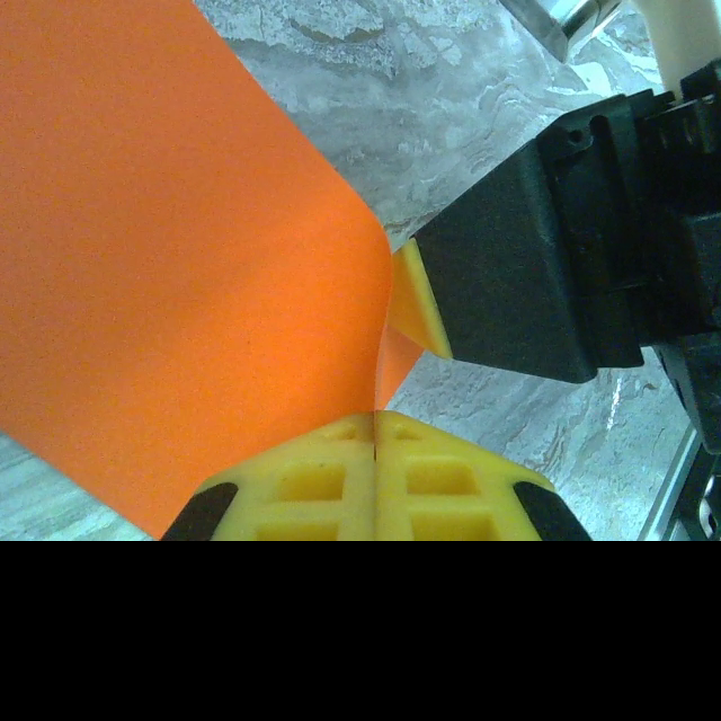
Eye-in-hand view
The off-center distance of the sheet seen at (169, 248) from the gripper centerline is 6 cm left.
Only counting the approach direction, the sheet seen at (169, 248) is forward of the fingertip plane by 4 cm.
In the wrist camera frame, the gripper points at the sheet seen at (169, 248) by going up.
